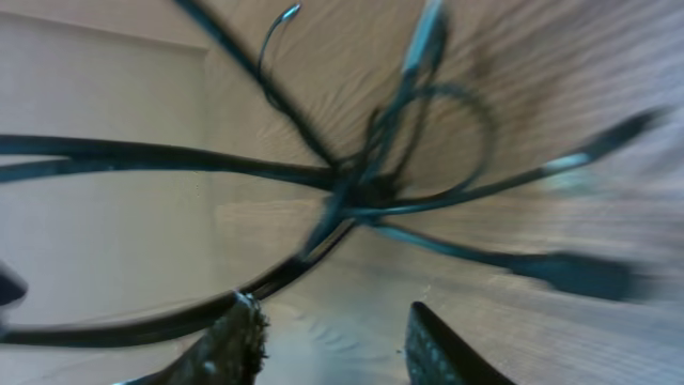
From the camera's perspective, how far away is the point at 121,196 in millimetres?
762

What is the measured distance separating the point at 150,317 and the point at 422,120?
2.584ft

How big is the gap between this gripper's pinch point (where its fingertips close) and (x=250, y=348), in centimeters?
2.6

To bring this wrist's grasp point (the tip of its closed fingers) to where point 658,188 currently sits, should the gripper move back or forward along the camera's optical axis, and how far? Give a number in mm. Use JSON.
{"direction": "forward", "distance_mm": 70}

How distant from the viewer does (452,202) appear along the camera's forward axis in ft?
0.873

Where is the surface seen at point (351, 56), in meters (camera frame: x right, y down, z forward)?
(0.013, -0.141, 0.363)

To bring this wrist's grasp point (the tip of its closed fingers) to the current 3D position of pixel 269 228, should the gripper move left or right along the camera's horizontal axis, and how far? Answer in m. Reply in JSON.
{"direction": "left", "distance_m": 0.114}

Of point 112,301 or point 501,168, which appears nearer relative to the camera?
point 501,168

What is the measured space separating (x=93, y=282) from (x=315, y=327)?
56.1cm

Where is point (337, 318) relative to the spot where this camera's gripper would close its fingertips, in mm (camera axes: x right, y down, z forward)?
(-2, 117, 320)

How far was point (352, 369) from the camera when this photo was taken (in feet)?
1.293

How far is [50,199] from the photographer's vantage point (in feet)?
2.269

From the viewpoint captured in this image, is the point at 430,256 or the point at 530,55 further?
the point at 430,256

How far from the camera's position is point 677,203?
0.160 metres

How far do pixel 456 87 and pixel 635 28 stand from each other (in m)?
0.105

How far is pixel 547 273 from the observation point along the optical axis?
210mm

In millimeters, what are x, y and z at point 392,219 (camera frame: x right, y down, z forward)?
(50, 27, 323)

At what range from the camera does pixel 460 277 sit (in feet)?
0.868

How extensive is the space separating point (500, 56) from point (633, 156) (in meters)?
0.099

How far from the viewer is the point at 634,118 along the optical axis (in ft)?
0.562

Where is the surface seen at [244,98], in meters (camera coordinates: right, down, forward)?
(-0.176, -0.170, 0.641)

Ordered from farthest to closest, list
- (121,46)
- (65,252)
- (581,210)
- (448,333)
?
(121,46) → (65,252) → (581,210) → (448,333)

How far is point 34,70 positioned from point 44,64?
0.065ft

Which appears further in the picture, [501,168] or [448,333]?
[501,168]

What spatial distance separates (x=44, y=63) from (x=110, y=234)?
36.6cm

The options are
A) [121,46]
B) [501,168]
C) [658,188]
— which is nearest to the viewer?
[658,188]

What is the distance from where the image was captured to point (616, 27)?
0.576ft
